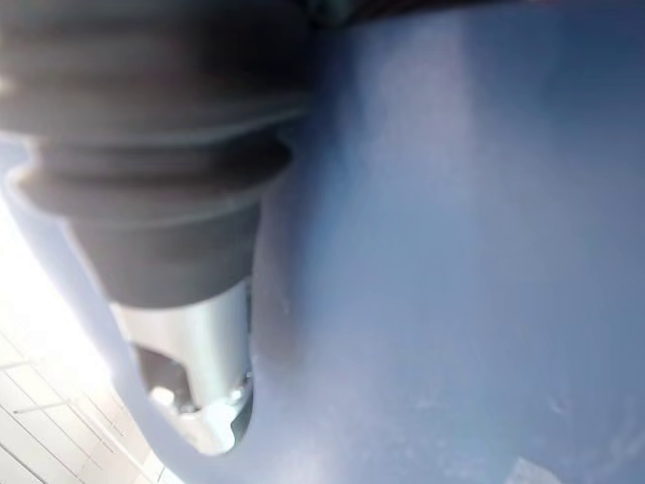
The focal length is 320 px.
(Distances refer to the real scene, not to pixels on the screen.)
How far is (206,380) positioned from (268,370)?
0.174ft

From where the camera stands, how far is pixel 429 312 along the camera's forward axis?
10.7cm

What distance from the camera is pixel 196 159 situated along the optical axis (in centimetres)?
6.7

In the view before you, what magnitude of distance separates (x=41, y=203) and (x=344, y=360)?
108mm

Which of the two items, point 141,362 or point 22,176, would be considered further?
point 141,362

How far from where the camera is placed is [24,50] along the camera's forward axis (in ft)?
0.19

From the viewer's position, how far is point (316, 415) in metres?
0.15

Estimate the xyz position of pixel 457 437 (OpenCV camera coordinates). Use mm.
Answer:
(52, 75, 124)

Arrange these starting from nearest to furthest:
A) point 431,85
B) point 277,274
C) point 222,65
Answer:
point 222,65 → point 431,85 → point 277,274

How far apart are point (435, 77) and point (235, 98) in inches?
1.96

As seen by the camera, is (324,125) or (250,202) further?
(324,125)

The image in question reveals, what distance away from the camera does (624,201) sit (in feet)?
0.25

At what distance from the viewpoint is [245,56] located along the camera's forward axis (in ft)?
0.20

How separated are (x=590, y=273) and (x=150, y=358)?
123 millimetres

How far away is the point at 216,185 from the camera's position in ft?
0.22

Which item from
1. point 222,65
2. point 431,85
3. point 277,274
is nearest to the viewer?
point 222,65

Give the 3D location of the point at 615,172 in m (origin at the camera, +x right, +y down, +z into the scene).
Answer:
(0.065, -0.015, 0.076)

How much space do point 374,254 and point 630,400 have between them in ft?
0.27

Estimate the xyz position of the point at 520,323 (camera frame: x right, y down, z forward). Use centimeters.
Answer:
(5.6, 2.3, 9.4)

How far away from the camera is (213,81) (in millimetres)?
61

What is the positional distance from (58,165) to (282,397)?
0.13 metres

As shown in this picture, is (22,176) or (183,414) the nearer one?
(22,176)

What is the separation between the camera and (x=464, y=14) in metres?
0.07
